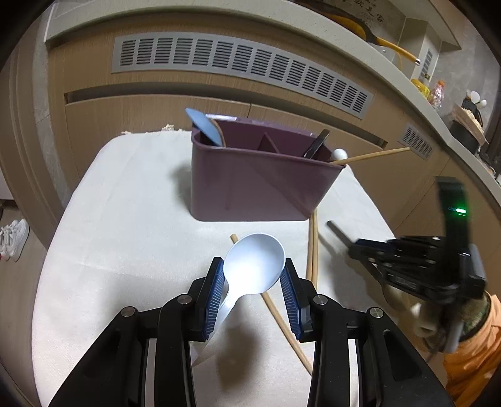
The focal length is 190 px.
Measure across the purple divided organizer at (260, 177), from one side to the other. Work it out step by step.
True span ≈ 13.3 cm
Edges: (266, 220), (268, 122)
Span in pixels = √((268 − 266)² + (220 − 122)²) = 98 px
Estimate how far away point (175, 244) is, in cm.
19.9
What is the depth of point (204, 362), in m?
0.125
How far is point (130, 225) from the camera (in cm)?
19.7
